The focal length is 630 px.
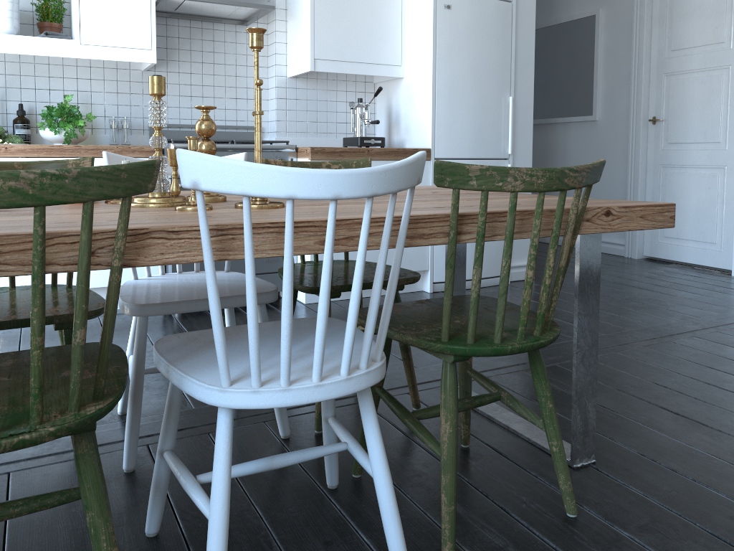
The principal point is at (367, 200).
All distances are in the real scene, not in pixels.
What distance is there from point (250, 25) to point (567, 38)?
3.11m

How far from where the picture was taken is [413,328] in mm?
1429

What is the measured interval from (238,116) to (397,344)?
6.55 ft

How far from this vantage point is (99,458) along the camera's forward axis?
3.34ft

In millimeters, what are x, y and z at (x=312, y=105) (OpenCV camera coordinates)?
(-361, -621, 4157)

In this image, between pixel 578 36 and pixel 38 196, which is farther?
pixel 578 36

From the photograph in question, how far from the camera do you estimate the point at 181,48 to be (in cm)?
389

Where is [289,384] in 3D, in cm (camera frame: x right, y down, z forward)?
(-13, 31, 107)

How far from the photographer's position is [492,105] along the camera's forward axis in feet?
13.0

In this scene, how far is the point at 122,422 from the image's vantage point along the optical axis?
6.45ft

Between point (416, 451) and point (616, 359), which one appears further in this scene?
point (616, 359)

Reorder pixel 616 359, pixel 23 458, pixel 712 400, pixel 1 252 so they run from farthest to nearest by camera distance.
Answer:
pixel 616 359
pixel 712 400
pixel 23 458
pixel 1 252

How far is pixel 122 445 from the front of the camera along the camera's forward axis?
71.2 inches

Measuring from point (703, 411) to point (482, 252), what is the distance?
1334 mm

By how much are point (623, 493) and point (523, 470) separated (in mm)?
247

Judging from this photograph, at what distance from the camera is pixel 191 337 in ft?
4.45

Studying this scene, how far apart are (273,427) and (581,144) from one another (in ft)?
14.8

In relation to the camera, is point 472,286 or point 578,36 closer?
point 472,286

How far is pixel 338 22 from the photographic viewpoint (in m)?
3.80

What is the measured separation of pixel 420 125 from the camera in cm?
389

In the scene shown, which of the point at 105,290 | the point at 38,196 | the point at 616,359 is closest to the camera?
the point at 38,196

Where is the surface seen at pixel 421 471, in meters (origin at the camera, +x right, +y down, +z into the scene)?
(0.15, 0.72, 1.67)

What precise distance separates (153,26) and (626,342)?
2.88m
